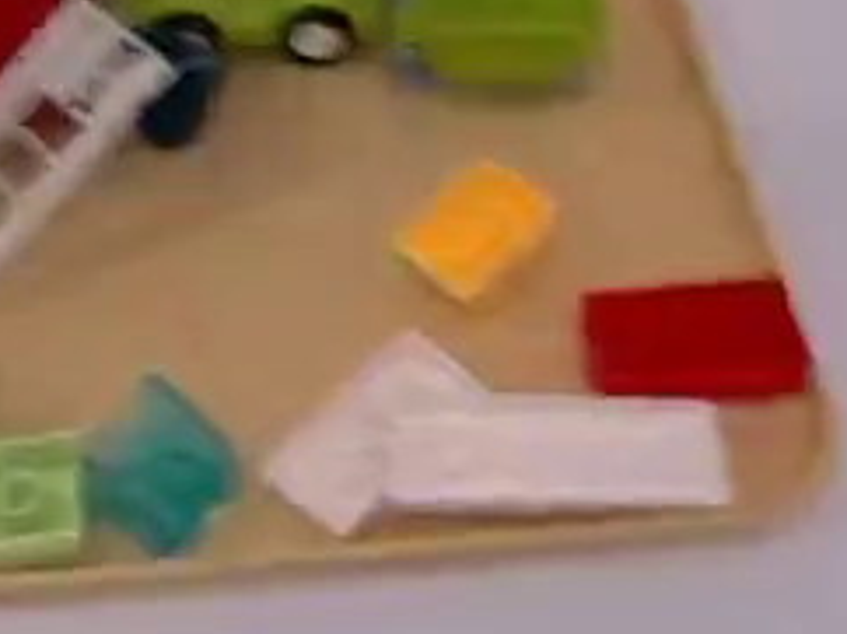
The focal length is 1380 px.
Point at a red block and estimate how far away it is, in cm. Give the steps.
Position in the image: (694, 341)
Edges: (582, 339), (806, 339)
Span in the image = 806 - 582 = 224 px
Physical span ≈ 6.7 cm
Distance = focal length · physical span / span in the image = 1380 · 6.7 / 224 = 41.3 cm
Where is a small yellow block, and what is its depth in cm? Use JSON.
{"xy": [481, 229], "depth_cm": 43.9}
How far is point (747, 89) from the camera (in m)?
0.515
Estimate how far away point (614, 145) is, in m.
0.489
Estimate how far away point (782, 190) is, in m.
0.481
